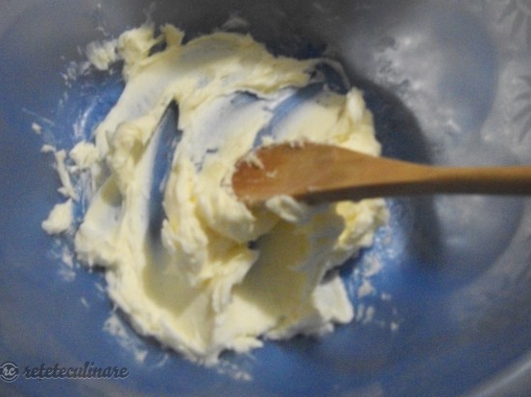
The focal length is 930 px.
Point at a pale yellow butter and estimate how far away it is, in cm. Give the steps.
Pixel: (203, 219)
Opposite edges: (177, 29), (249, 348)
Size in pixels = sqrt((249 - 177)**2 + (348 - 29)**2) = 327 px
Real size ~ 15.0 cm
Depth = focal length * real size / size in pixels = 930 * 15.0 / 327 = 42.7 cm
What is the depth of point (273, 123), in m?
0.466
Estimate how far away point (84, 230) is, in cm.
42.9
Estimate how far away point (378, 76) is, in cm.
48.1
